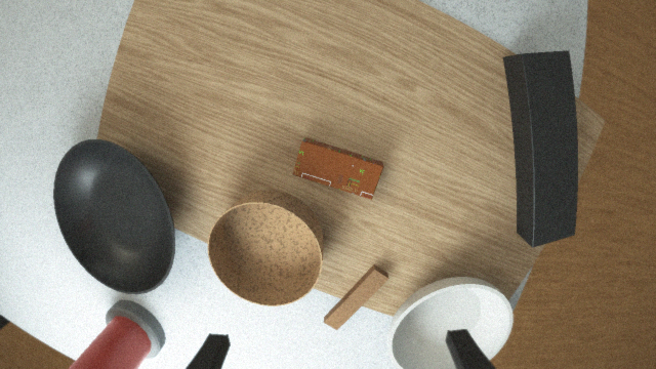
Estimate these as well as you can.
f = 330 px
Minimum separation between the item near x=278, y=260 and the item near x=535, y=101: 19.3 cm
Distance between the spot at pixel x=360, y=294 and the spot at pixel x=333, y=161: 13.9 cm
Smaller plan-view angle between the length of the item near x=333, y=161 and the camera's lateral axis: 17 deg
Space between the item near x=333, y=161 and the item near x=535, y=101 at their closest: 12.9 cm
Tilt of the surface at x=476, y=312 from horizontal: 2 deg
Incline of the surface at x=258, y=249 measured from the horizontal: 0 deg
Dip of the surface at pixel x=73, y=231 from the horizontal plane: 55 deg
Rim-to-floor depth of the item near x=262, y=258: 3.6 cm
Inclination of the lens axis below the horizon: 74 deg
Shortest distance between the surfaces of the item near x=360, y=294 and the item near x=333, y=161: 7.4 cm
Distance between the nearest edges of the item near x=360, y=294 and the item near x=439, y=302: 2.7 cm
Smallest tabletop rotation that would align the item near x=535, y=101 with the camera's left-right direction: 78 deg
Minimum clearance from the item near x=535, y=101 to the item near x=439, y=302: 5.3 cm
